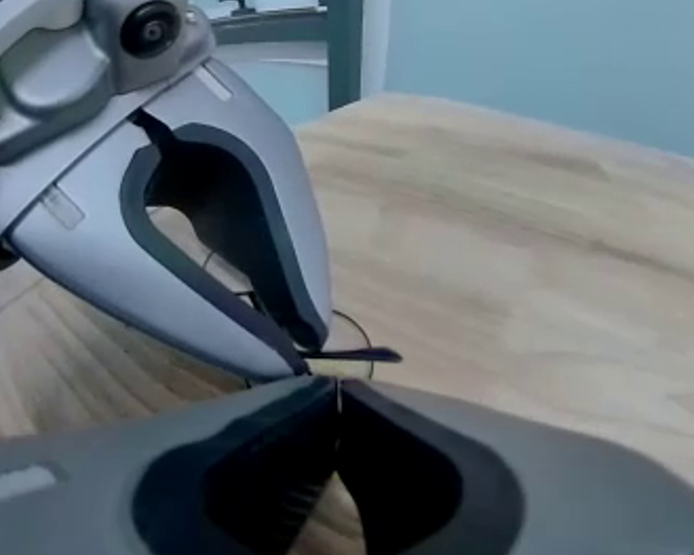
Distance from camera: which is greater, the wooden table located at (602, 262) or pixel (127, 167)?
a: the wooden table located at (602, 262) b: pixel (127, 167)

a

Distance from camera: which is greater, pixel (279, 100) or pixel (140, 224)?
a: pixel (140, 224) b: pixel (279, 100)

b

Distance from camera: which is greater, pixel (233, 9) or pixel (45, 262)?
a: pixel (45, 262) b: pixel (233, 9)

b

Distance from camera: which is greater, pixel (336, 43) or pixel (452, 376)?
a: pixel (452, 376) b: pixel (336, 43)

b

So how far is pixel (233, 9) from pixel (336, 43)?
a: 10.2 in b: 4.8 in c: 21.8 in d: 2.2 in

c

